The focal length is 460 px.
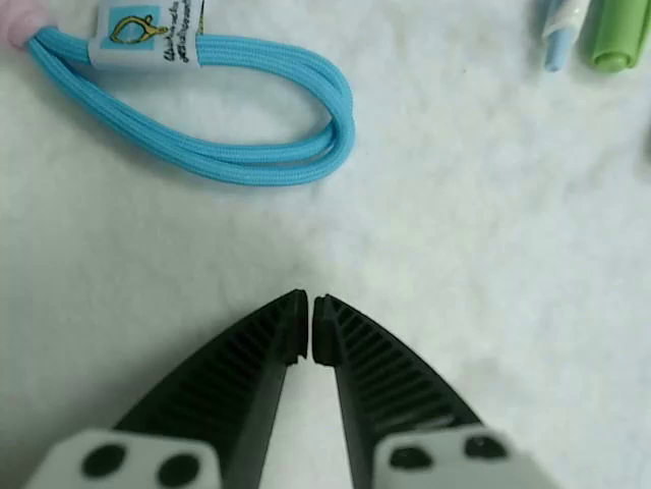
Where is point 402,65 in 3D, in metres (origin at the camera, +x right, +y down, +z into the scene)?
(0.027, -0.056, 0.150)

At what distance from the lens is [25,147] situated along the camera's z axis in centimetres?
14.1

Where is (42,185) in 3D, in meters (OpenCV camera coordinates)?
(-0.084, -0.016, 0.140)

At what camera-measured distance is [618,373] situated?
14.7 centimetres

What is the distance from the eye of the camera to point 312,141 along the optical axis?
0.14m

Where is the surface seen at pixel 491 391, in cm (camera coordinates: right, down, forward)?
(5.3, 4.7, 14.3)

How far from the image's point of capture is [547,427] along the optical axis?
0.468 feet

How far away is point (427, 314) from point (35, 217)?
0.402ft

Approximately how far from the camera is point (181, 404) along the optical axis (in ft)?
0.29

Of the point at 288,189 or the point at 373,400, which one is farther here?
the point at 288,189

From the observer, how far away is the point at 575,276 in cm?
14.8

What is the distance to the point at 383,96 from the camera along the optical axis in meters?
0.15

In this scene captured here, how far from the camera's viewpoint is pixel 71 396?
13.6 centimetres

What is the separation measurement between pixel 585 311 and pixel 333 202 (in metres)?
0.09

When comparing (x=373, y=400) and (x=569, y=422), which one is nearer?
(x=373, y=400)

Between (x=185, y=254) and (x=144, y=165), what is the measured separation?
0.03 meters

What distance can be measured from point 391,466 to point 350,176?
0.302 ft

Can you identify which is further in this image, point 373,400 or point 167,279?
point 167,279

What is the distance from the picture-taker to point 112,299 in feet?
0.46

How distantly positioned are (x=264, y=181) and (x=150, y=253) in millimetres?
41

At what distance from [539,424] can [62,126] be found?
0.565 feet
